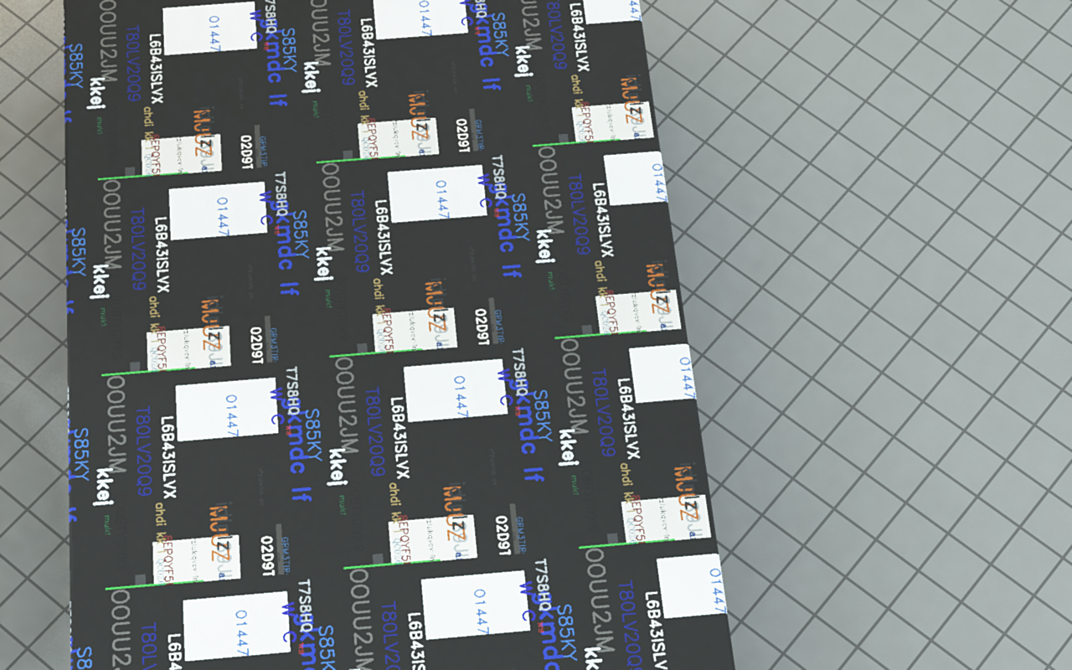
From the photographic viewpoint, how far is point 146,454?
0.569 m

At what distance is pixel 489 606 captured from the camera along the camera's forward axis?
55.3 centimetres

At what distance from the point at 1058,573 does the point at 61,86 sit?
318mm

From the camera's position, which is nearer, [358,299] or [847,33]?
[358,299]

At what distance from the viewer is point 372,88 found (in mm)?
617

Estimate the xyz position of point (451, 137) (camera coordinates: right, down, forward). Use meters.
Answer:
(-0.022, -0.052, 0.611)

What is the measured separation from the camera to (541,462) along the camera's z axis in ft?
1.868

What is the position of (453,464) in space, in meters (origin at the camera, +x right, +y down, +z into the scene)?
(-0.020, 0.032, 0.569)

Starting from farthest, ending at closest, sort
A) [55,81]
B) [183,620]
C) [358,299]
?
[55,81] → [358,299] → [183,620]

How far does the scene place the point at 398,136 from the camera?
2.004 ft

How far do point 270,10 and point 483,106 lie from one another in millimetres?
65

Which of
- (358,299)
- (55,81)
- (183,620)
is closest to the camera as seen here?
(183,620)

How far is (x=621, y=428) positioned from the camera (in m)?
0.574

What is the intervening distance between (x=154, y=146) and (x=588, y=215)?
0.375 feet

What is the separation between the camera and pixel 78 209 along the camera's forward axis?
0.599m

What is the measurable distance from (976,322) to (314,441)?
20.1 cm

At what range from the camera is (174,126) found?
611 mm

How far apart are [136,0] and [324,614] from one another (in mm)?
183

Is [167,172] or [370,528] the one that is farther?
[167,172]

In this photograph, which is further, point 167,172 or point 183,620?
point 167,172

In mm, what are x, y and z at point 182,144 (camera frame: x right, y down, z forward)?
(-92, -50, 608)

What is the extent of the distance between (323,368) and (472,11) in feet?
0.370

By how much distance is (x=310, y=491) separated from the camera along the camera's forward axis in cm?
56.5
